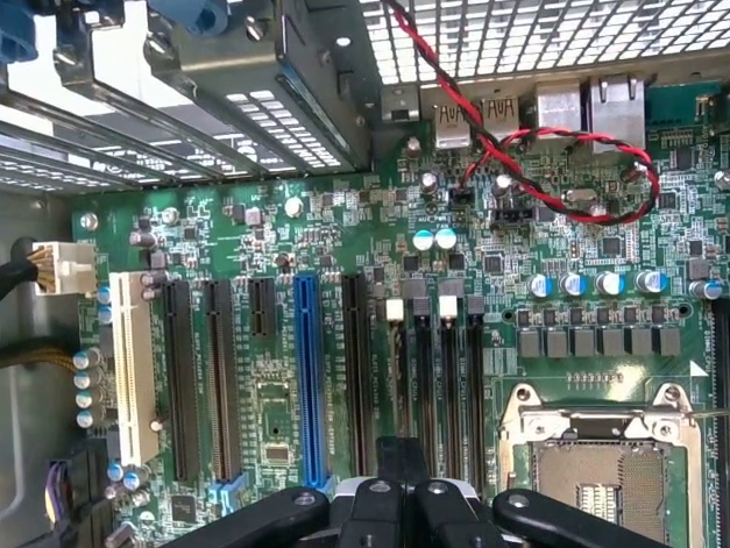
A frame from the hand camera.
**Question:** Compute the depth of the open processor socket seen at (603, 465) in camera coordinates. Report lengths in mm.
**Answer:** 184 mm.

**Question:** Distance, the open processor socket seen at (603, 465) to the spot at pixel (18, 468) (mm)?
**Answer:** 245 mm.

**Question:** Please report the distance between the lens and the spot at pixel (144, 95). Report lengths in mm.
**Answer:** 106 mm.

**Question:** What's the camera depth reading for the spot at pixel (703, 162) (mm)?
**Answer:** 177 mm.

